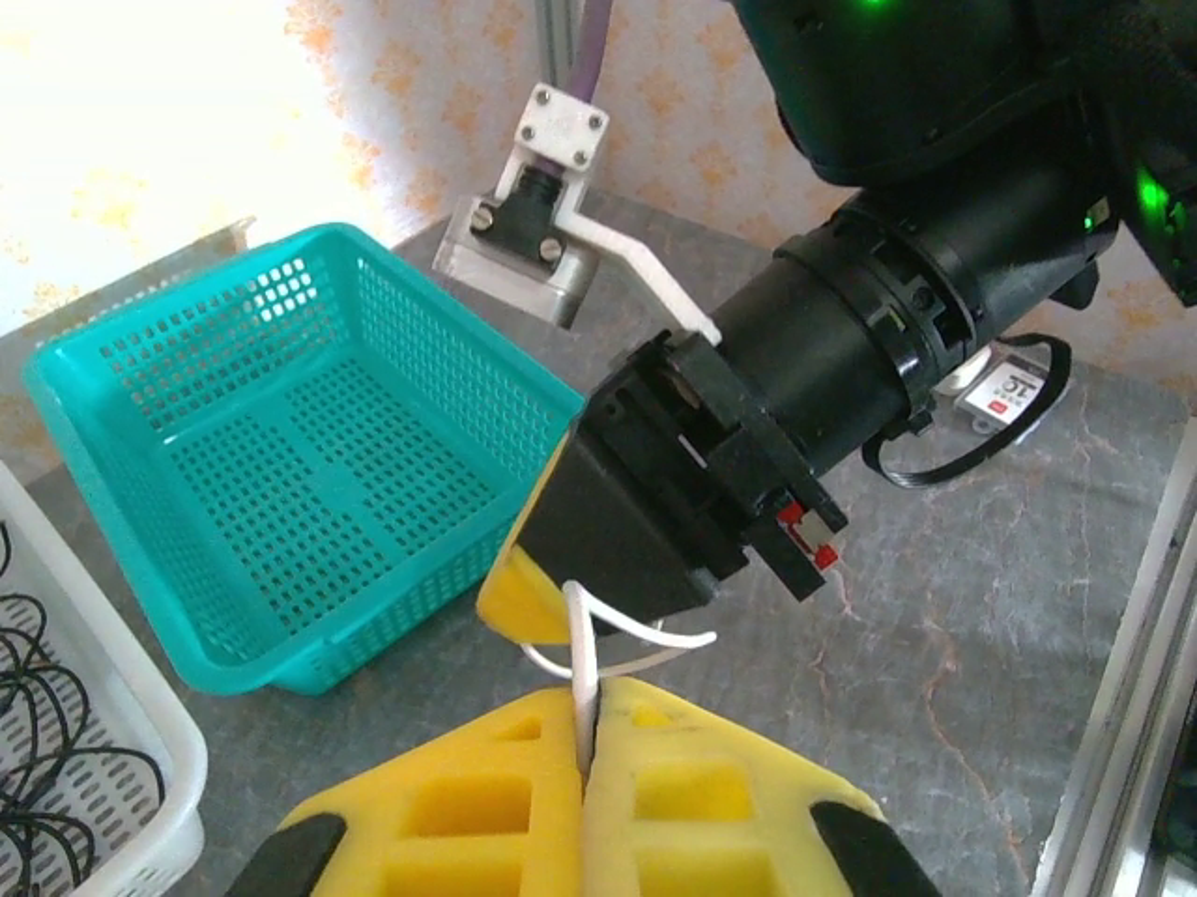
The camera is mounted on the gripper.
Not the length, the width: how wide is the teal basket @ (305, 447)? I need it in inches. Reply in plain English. The true width of the teal basket @ (305, 447) is 10 inches.
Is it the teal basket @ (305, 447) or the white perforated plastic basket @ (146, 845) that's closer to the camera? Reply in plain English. The nearer to the camera, of the teal basket @ (305, 447) and the white perforated plastic basket @ (146, 845), is the white perforated plastic basket.
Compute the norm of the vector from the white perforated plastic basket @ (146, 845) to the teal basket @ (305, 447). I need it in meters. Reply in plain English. In the real scene, the white perforated plastic basket @ (146, 845) and the teal basket @ (305, 447) are separated by 0.33 meters, point to point.
